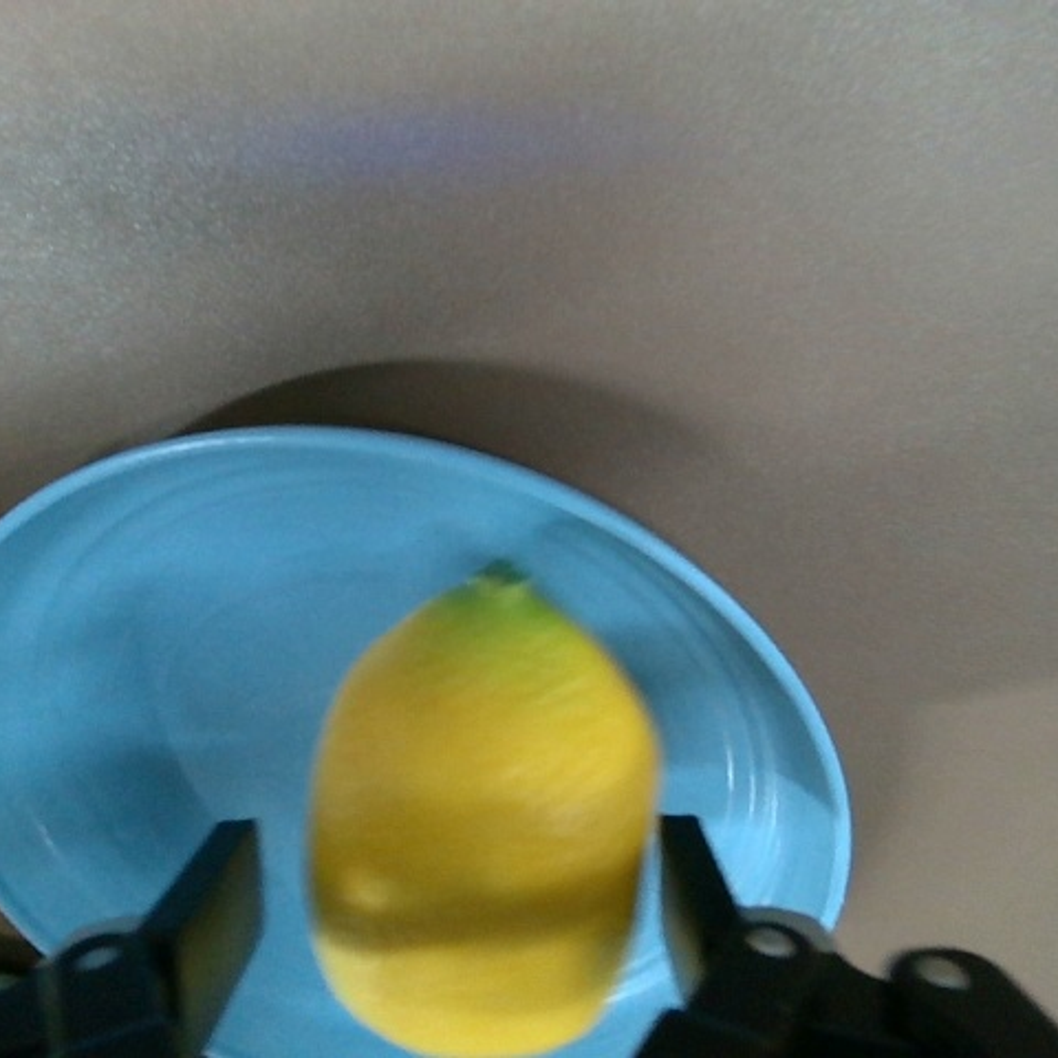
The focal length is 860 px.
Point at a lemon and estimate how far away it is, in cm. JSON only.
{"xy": [486, 812], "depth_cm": 13.6}
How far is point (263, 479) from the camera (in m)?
0.16
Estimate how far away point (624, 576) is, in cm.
16.2
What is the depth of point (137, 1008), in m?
0.10
